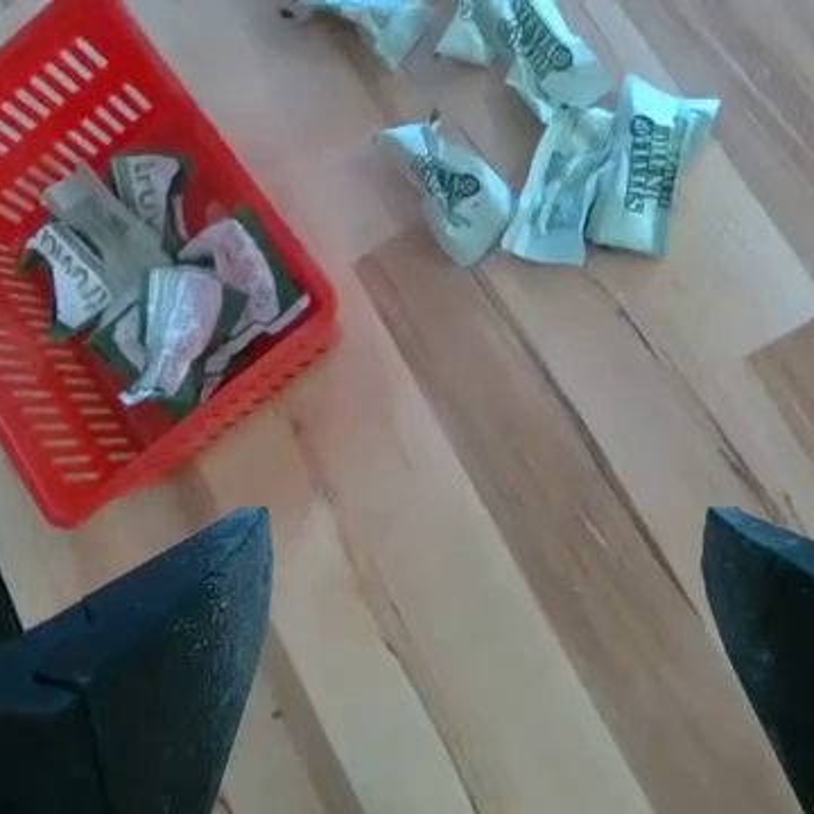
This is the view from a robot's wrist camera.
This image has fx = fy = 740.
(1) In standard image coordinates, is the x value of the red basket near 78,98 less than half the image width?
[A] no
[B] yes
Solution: [B]
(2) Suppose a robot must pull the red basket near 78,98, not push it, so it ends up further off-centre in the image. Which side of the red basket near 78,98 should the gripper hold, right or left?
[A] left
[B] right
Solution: [A]
